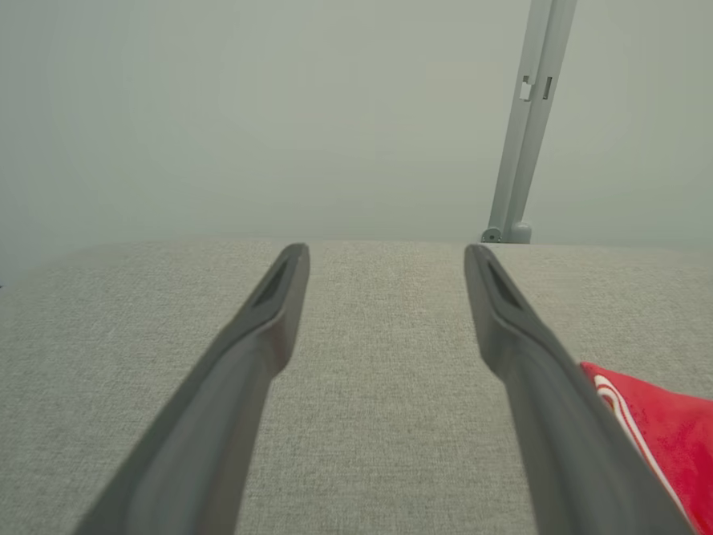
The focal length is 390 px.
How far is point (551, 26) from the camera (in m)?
0.575
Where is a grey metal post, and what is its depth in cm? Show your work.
Pixel: (531, 104)
Opposite edges: (512, 96), (552, 104)
Apparent size = sqrt((552 - 512)**2 + (104 - 96)**2) = 41 px
True size ~ 6.8 cm
Distance from the camera = focal length * true size / apparent size = 390 * 6.8 / 41 = 64.7 cm
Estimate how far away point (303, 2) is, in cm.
54.6
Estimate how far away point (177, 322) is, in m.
0.281
